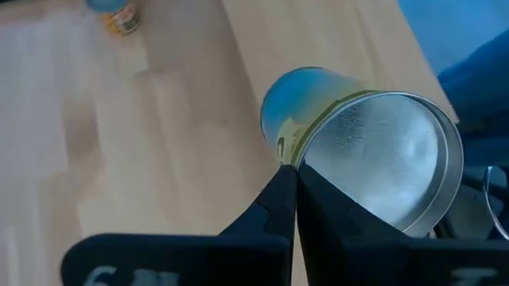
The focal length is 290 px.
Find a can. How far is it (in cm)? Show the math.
Location: (109, 2)
Opposite edges: (96, 12), (130, 0)
Apparent size = √((130 − 96)² + (12 − 0)²) = 36 px
Real size ≈ 5.2 cm
Depth = focal length × real size ÷ apparent size = 290 × 5.2 ÷ 36 = 41.9 cm
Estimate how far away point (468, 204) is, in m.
1.19
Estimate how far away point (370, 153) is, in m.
0.14
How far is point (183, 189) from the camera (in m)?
0.42
